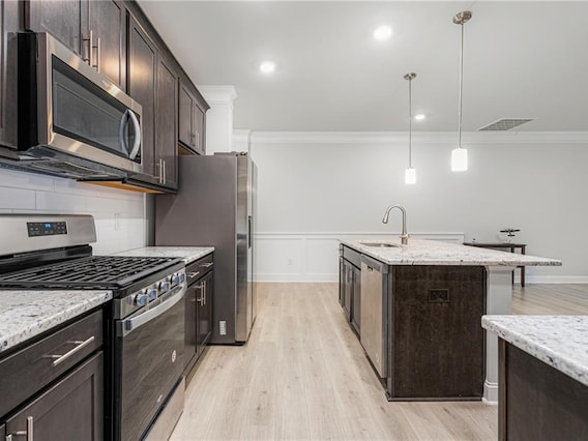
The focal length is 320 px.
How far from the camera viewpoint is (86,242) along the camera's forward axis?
1.88 meters

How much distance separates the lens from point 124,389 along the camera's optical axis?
1.19m

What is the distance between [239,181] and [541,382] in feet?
8.44

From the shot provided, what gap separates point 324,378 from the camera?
241 centimetres

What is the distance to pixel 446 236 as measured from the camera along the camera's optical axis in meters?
5.92

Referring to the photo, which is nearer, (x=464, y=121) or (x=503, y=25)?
(x=503, y=25)

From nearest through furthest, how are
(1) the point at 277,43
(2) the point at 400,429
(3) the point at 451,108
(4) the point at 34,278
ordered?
(4) the point at 34,278, (2) the point at 400,429, (1) the point at 277,43, (3) the point at 451,108

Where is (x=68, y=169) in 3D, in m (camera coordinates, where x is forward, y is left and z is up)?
(1.54, 1.10, 0.25)

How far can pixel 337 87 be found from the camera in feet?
12.1

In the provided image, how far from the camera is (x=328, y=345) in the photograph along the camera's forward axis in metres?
3.03

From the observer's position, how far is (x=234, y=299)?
2916 millimetres

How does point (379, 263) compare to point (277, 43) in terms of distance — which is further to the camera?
point (277, 43)

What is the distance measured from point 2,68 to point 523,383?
1784 mm

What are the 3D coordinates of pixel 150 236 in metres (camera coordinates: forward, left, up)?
(2.96, 1.34, -0.15)

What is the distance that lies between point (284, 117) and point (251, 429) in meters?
4.08

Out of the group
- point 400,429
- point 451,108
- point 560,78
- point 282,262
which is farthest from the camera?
point 282,262

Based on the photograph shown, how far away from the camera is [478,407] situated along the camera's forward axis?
206cm

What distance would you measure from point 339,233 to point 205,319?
3.59 metres

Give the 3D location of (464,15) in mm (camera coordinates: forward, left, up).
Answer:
(2379, -1226, 1484)

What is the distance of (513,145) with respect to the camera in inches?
239

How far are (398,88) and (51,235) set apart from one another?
3.62 meters

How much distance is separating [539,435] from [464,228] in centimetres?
587

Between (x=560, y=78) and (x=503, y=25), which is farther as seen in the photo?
(x=560, y=78)
